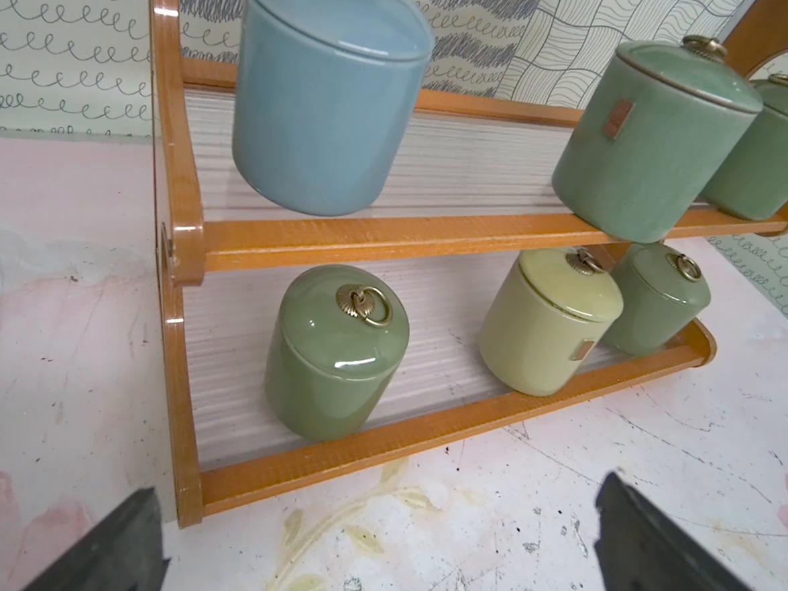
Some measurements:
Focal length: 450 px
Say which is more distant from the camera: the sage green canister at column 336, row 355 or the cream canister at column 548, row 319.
The cream canister is further.
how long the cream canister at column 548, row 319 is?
Around 4.3 inches long.
